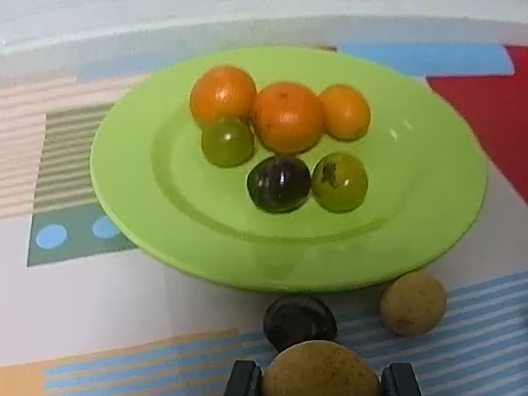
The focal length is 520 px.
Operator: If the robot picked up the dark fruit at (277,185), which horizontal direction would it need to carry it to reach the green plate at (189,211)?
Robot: left
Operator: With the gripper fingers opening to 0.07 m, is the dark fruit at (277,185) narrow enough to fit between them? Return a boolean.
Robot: true
